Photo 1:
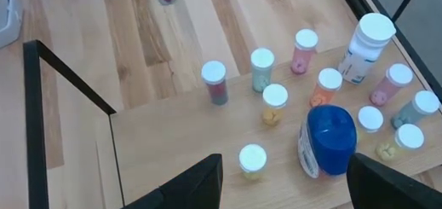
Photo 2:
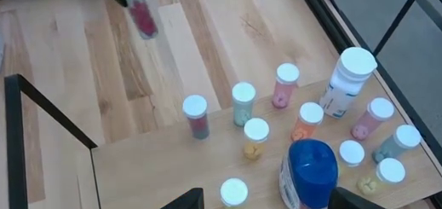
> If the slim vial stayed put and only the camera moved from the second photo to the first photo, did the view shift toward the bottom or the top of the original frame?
The bottom
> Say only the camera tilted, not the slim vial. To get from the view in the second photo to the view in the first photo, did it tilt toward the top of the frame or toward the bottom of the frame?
Toward the bottom of the frame
